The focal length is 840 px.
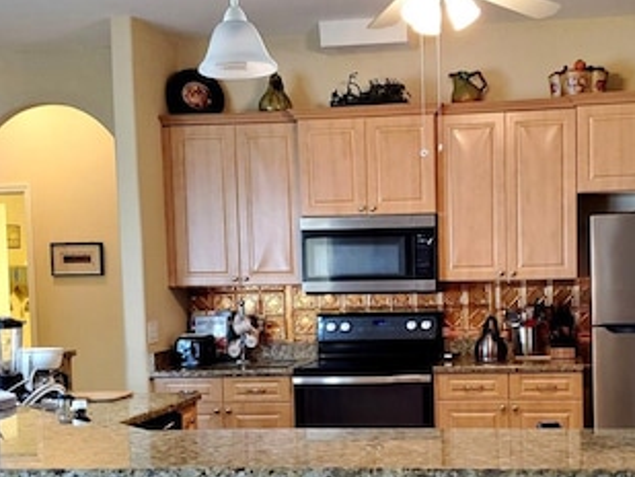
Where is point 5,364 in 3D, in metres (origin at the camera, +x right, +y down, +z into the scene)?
(-0.99, 0.41, 2.83)

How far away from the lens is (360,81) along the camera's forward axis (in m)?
5.01

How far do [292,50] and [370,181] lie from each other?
3.26 ft

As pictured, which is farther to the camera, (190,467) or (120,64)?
(120,64)

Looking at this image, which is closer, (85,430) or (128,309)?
(85,430)

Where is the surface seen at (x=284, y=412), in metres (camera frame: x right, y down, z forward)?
(-0.17, 0.92, 4.44)

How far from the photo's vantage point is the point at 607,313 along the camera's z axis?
3.99m

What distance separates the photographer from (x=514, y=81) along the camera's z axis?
4.79 metres

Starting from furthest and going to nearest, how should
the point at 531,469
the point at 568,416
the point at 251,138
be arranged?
the point at 251,138 > the point at 568,416 > the point at 531,469

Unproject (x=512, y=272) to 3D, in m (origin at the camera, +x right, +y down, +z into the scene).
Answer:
(1.06, 0.18, 4.49)

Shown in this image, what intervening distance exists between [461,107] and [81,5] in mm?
1990

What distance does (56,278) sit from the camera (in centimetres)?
681

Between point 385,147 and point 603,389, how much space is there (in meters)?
1.74

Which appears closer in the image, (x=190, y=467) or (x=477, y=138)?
(x=190, y=467)

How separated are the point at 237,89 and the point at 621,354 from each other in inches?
107

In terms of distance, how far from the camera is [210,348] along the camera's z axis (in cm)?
488

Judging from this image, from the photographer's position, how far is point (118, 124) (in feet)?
15.5

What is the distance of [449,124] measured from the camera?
15.0 ft

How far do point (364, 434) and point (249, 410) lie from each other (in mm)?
2936

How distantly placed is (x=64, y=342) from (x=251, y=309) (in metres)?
2.32

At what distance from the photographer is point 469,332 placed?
481 cm

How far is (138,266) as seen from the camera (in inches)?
184

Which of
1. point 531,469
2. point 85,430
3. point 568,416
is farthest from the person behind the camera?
point 568,416
